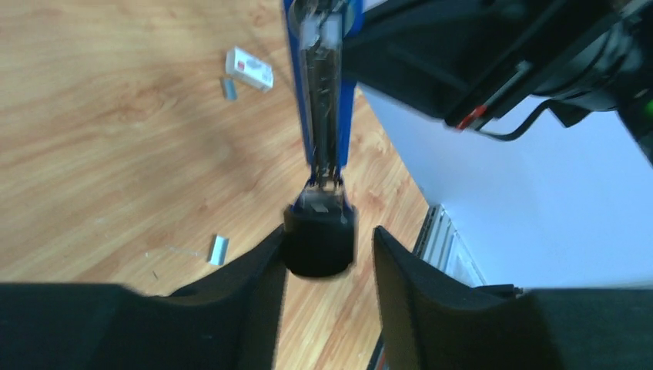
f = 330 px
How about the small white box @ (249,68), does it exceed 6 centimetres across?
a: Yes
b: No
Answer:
b: No
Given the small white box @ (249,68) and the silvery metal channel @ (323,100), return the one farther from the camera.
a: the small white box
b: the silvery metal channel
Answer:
a: the small white box
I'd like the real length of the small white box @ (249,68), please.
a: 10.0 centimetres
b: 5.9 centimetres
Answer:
b: 5.9 centimetres
